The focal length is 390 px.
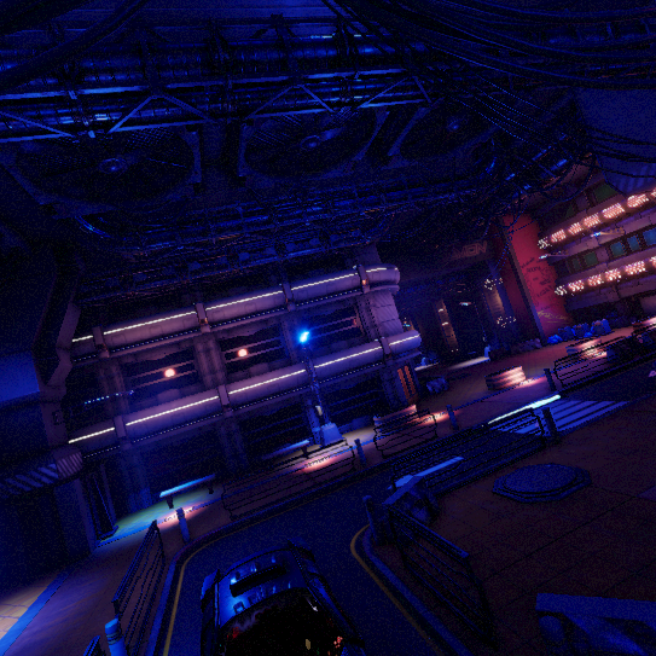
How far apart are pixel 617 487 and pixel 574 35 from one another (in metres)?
10.7

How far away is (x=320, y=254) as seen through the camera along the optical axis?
68.1 feet

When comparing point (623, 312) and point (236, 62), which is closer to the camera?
point (236, 62)

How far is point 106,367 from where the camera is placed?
1978 cm

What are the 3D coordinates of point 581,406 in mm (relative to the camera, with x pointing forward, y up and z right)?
(15269, -3051, 9868)

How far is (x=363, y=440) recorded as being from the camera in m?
19.7

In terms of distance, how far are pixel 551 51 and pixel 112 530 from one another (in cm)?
2037

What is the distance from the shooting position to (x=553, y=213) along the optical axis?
35.9 meters

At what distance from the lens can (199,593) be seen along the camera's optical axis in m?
9.50

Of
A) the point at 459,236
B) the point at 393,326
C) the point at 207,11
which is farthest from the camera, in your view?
the point at 459,236

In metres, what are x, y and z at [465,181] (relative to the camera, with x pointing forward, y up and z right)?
(18.40, 6.95, 6.53)

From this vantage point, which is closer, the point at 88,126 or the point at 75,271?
the point at 88,126

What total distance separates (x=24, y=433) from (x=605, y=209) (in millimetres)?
39423

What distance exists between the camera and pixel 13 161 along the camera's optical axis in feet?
31.7

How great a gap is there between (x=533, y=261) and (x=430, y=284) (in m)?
9.43

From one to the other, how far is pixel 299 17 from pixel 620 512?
513 inches

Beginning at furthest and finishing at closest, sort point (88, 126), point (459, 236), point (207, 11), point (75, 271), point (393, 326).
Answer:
point (459, 236) → point (393, 326) → point (75, 271) → point (207, 11) → point (88, 126)

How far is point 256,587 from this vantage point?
5.55m

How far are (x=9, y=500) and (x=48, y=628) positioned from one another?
7.09 m

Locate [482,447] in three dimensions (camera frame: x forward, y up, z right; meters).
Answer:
(13.95, -4.26, 5.51)

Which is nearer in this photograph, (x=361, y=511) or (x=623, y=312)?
(x=361, y=511)

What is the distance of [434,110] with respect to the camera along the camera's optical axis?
45.7ft

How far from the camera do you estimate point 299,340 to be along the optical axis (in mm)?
22842
